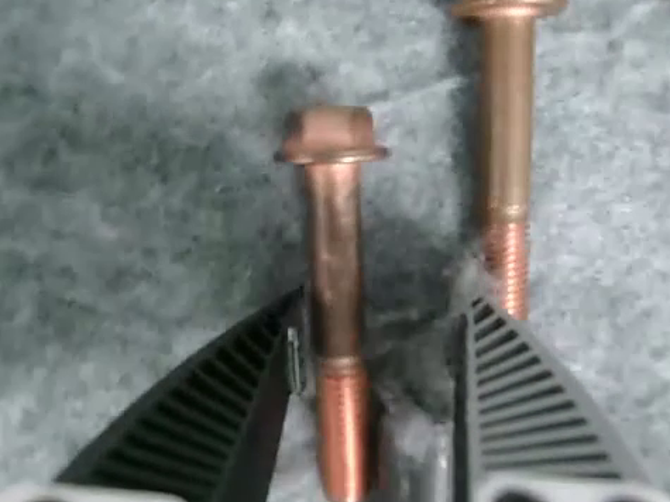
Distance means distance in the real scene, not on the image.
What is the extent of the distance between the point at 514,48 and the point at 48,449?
0.11 metres

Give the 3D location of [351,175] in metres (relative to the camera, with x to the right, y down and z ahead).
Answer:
(0.003, -0.013, 0.108)

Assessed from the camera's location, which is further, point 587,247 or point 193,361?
point 587,247

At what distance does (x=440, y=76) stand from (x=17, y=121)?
0.08 meters

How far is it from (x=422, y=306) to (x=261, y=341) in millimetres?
32

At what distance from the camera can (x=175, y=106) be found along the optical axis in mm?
113

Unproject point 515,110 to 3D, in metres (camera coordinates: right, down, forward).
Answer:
(0.032, -0.025, 0.113)

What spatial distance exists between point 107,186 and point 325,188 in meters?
0.04

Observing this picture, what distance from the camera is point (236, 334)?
0.11m

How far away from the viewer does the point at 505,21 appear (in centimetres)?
11.0

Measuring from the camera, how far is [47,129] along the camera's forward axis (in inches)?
4.33

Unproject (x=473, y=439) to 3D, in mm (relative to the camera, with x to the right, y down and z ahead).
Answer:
(19, 25, 88)

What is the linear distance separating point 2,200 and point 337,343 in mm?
63

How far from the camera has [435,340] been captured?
124mm

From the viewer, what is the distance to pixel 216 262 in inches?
4.60

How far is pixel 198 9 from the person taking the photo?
0.11 meters

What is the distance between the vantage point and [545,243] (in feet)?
0.41

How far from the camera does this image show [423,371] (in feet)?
0.41
